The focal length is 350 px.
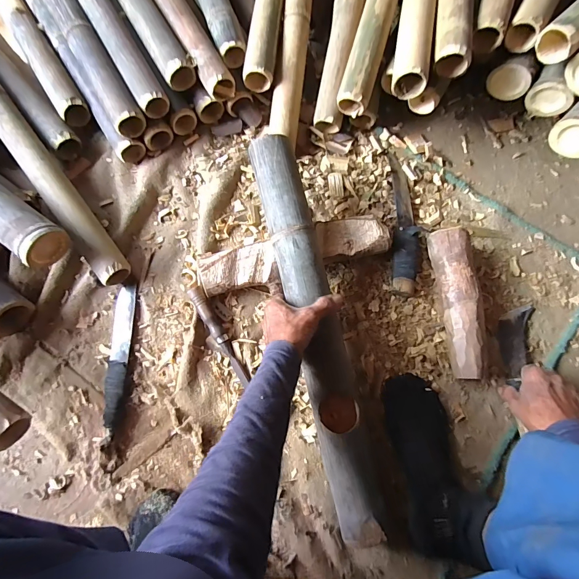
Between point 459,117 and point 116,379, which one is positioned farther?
point 459,117

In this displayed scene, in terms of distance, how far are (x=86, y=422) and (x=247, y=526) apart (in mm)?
406

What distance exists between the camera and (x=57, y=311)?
624mm

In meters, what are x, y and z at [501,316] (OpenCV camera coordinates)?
(0.374, 0.047, 0.627)

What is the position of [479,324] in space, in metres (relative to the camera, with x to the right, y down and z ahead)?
(0.300, 0.056, 0.560)

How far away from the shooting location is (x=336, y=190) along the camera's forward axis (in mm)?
682

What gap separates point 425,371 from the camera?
0.598 metres

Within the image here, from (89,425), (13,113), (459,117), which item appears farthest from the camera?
(459,117)

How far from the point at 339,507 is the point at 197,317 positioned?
1.198 ft

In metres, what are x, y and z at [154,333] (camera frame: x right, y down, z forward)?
(-0.235, 0.077, 0.619)

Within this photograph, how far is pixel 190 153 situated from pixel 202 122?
0.066 m

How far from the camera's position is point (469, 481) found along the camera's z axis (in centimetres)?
55.4

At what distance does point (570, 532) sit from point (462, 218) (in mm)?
521

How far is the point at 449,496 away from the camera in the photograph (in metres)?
0.442

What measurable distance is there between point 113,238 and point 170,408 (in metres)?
0.322

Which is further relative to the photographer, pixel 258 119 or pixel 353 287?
pixel 258 119

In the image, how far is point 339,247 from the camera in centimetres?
60.3

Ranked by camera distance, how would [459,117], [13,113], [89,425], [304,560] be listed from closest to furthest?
[304,560] → [89,425] → [13,113] → [459,117]

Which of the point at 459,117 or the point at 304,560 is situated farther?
the point at 459,117

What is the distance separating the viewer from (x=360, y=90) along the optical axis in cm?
61.7

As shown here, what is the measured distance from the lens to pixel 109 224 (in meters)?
0.670

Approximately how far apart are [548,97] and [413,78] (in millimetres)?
259

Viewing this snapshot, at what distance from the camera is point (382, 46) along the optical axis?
2.085 ft
